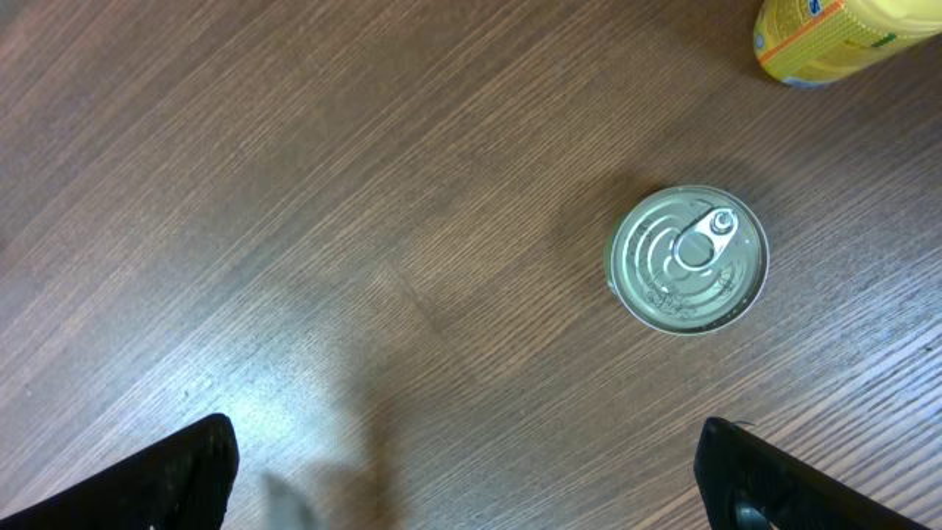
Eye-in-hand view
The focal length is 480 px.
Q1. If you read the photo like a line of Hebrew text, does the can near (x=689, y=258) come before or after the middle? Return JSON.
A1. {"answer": "before"}

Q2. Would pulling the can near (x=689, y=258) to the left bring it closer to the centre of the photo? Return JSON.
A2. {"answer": "yes"}

